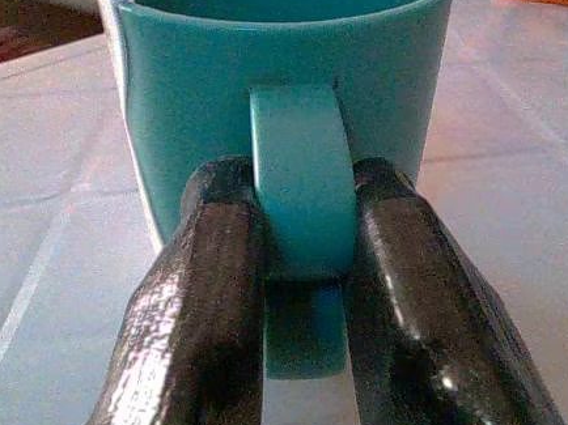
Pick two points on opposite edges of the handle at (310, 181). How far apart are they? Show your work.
Real size ~ 1.4 cm
Opposite edges: (255, 186), (352, 178)
Size in pixels = sqrt((352 - 255)**2 + (186 - 178)**2) = 97 px
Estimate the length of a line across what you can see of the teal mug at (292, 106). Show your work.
Real size ~ 7.0 cm
Opposite edges: (120, 93), (428, 117)
Size in pixels = sqrt((428 - 120)**2 + (117 - 93)**2) = 309 px
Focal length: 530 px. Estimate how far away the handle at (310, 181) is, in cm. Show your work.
Depth = focal length * real size / size in pixels = 530 * 1.4 / 97 = 7.6 cm
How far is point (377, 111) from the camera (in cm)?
10.6
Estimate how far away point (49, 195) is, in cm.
21.5
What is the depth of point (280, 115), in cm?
8.8
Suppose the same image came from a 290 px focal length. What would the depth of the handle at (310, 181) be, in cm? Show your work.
Depth = focal length * real size / size in pixels = 290 * 1.4 / 97 = 4.2 cm
